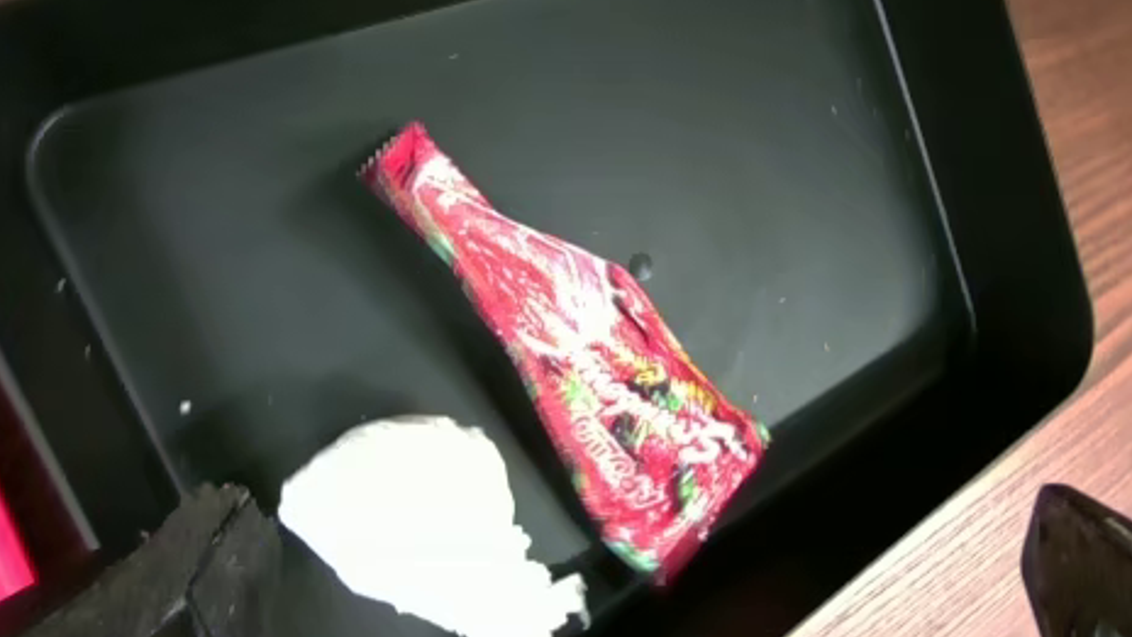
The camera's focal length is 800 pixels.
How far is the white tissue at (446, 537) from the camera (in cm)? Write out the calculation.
True span ≈ 4.0 cm
Edge pixels: (406, 611), (495, 449)
Span in pixels = √((495 − 406)² + (611 − 449)²) = 185 px
Distance = focal length × true span / span in pixels = 800 × 4.0 / 185 = 17.3 cm
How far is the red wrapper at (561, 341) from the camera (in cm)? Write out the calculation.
True span ≈ 12.8 cm
Edge pixels: (389, 141), (713, 519)
Span in pixels = √((713 − 389)² + (519 − 141)²) = 498 px
Distance = focal length × true span / span in pixels = 800 × 12.8 / 498 = 20.6 cm
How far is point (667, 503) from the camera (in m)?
0.20
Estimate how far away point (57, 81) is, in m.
0.16
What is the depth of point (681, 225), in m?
0.24
